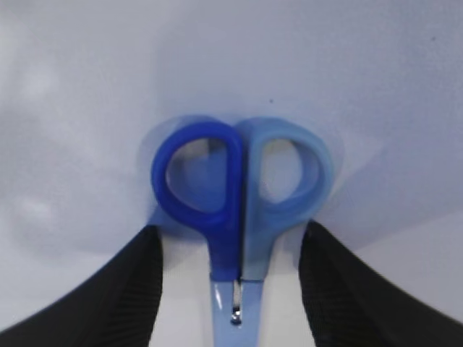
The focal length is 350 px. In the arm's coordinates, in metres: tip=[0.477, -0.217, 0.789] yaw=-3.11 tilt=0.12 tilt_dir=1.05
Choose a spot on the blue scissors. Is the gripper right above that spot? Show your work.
Blue scissors: pixel (239, 217)
Going straight down, the gripper lands at: (229, 234)
Gap right in the image ≈ 0.003 m
Gap up in the image ≈ 0.012 m
Image right, in the arm's axes = (cos(yaw), sin(yaw)) = (cos(-3.11), sin(-3.11)) = (-1.000, -0.032)
Image up, in the arm's axes = (-sin(yaw), cos(yaw)) = (0.032, -1.000)
Move = gap right × image right + gap up × image up = 0.003 × (-1.000, -0.032) + 0.012 × (0.032, -1.000) = (-0.003, -0.012) m
Target = tip + move = (0.477, -0.217) + (-0.003, -0.012) = (0.474, -0.229) m
Length of the move = √((-0.003)² + (-0.012)²) = 0.012 m
Lined up (within 0.02 m)? 0.012 < 0.02, so yes
